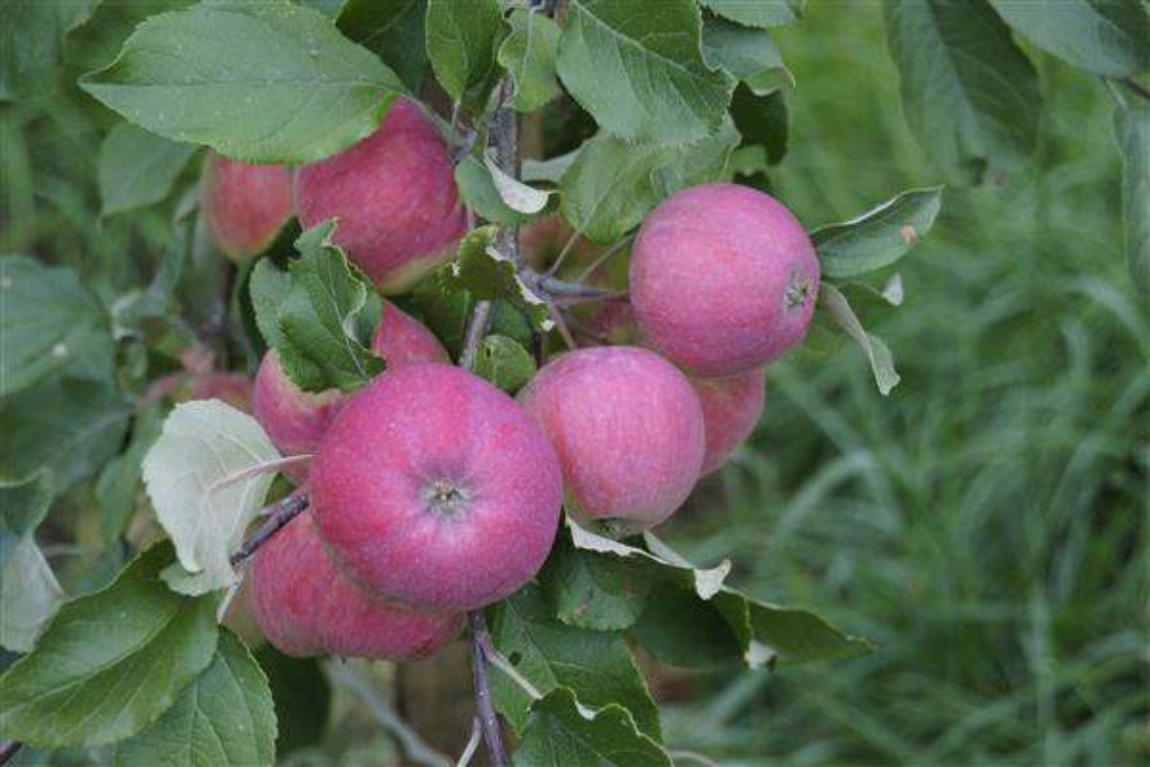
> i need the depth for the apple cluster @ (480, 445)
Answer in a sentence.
The depth is 681 mm.
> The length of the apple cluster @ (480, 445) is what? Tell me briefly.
Best guess, 187 mm.
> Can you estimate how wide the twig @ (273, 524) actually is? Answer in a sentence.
That'd be about 5 mm.
